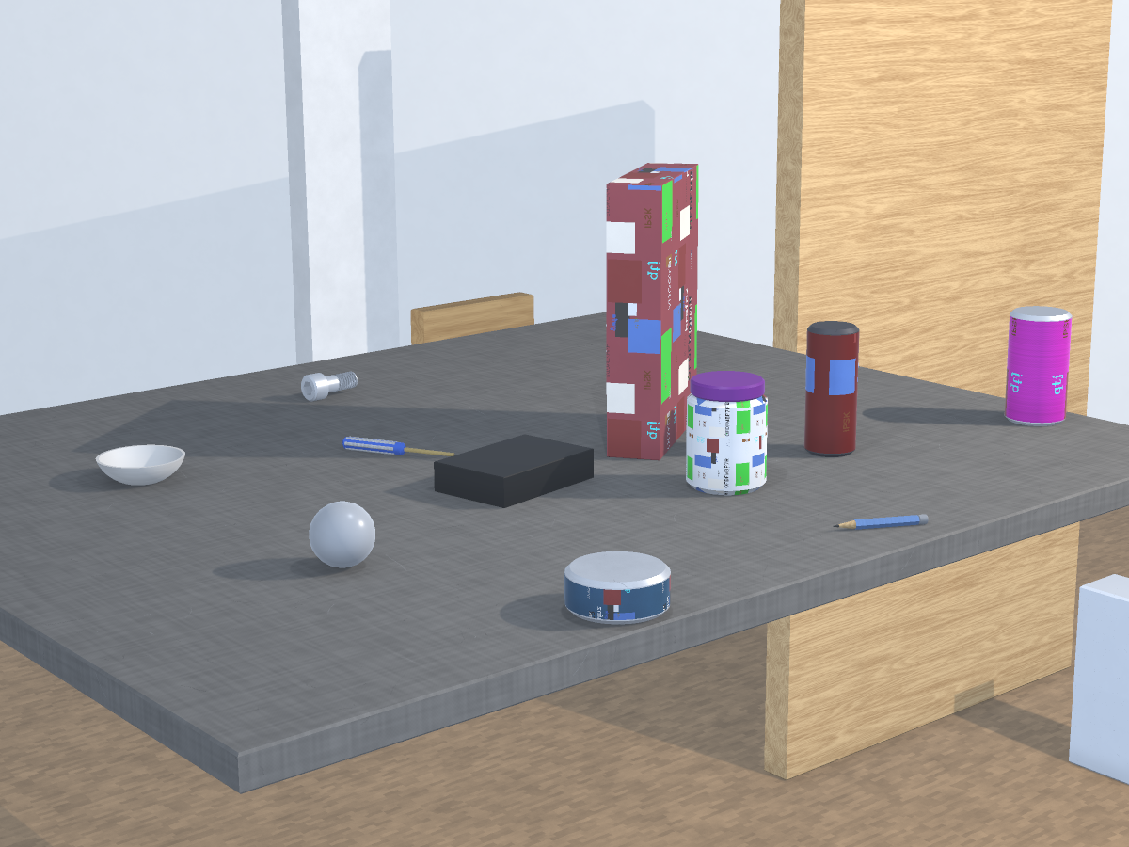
So how far is the bowl seen at (140, 463) from the jar seen at (726, 433)? -> 1.9 feet
Measure how far the can seen at (831, 389) and the spot at (68, 313) are from each other. -> 12.6 feet
How much distance lies between the ball seen at (341, 535) and the spot at (866, 359), point to point? -> 5.9 feet
How far off is the spot at (563, 471) from whoever took this picture? -> 6.2 feet
How far away does the can seen at (831, 389) sit from the point where this was shot? -> 6.5 feet
